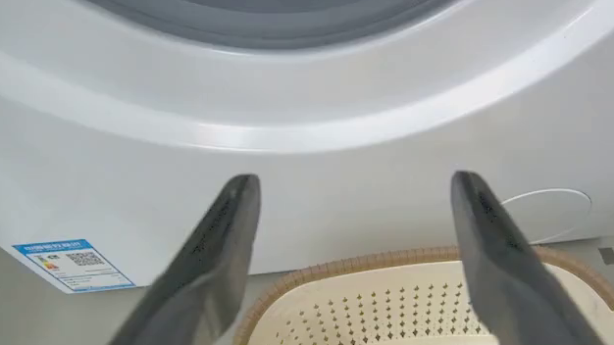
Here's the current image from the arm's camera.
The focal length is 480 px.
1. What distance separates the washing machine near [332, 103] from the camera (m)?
0.348 m
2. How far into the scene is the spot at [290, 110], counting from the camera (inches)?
13.9 in
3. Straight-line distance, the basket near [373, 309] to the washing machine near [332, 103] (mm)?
205 mm
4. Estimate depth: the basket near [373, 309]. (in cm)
44.3 cm
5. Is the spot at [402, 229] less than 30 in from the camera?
Yes
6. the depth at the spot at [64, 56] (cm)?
31.8 cm
